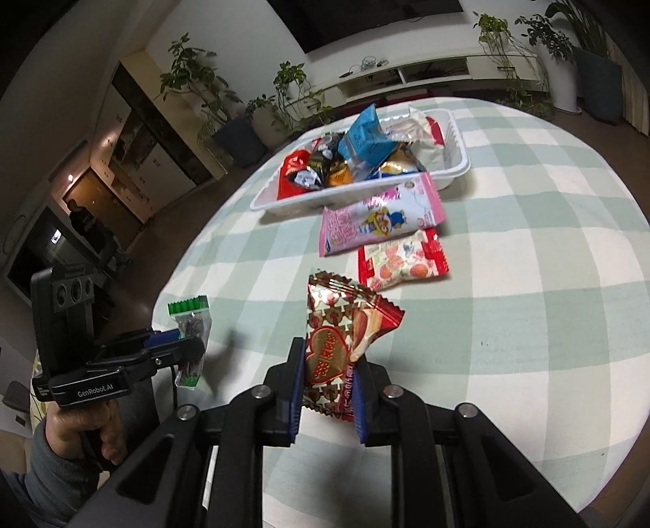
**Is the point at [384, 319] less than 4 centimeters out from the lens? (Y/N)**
N

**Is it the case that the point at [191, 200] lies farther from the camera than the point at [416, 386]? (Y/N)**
Y

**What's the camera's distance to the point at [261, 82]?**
The point at [261, 82] lies at roughly 168.6 centimeters from the camera.

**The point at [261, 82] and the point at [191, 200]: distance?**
Straight-line distance, the point at [261, 82] to the point at [191, 200]: 186.0 centimeters.

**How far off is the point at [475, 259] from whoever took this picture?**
In camera coordinates, the point at [475, 259] has a depth of 15.9 centimeters.

